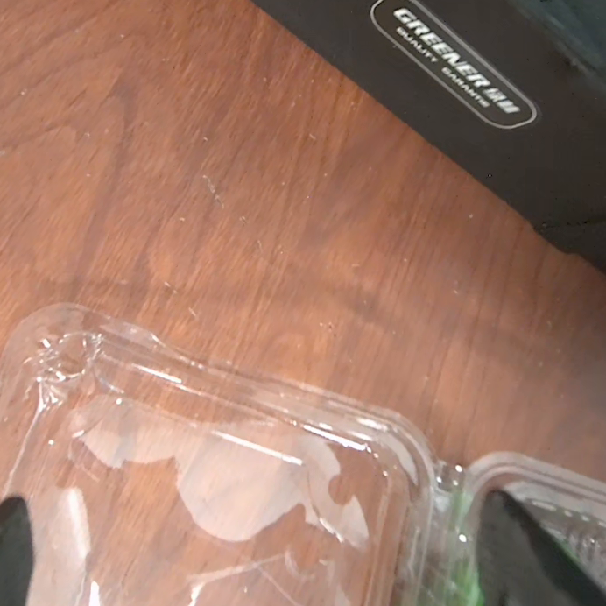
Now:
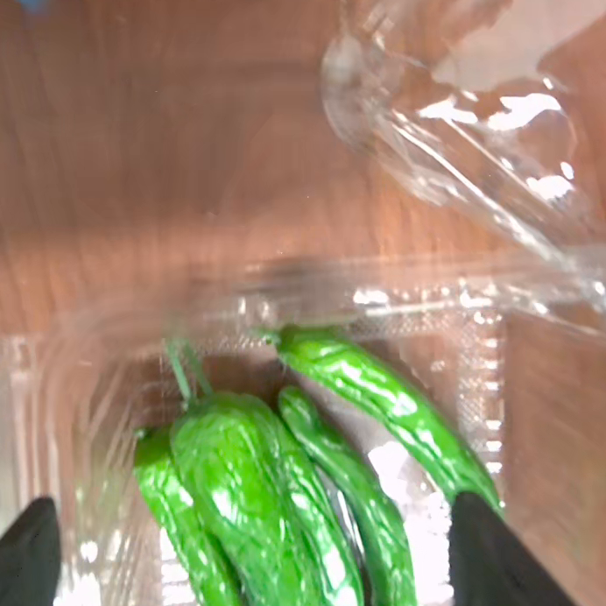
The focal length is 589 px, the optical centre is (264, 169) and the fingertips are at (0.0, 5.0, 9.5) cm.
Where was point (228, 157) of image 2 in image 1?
[564, 438]
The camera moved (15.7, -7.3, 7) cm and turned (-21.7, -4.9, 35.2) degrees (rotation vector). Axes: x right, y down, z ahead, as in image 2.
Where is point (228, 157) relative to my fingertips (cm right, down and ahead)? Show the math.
Same point in image 1: (564, 438)
Lens distortion: small
Without the rotation = (564, 438) rotated by (21.7, 4.9, -35.2) degrees = (653, -16)
Shift in x = 653 − 228 = 425 px
Pixels from centre = 653 − 264 = 389 px
Depth = (focal length × move right − pixels from centre × move ahead) ÷ shift = (589 × 15.7 − 389 × 7) ÷ 425 = (9247.3 − 2723) ÷ 425 = 6524.3 ÷ 425 = 15.4 cm
Right of the camera = (x − centre x) × depth ÷ focal length = (228 − 264) × 15.4 ÷ 589 = -0.9 cm
Down from the camera = (y − centre y) × depth ÷ focal length = (157 − 169) × 15.4 ÷ 589 = -0.3 cm
From the fingertips = (right, down, depth) − fingertips = (-0.9, -0.3, 15.4) − (0.0, 5.0, 9.5) = (-0.9, -5.3, 5.9) cm
Between the fingers? no
